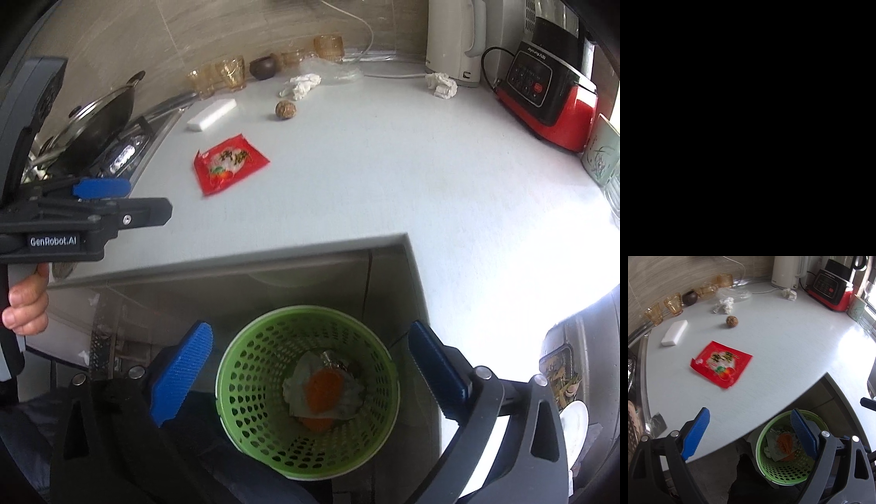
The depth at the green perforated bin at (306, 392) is 17.7 inches.
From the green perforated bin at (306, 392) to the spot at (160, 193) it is 18.4 inches.
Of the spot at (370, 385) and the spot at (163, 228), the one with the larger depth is the spot at (370, 385).
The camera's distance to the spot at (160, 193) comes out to 12.2 inches.
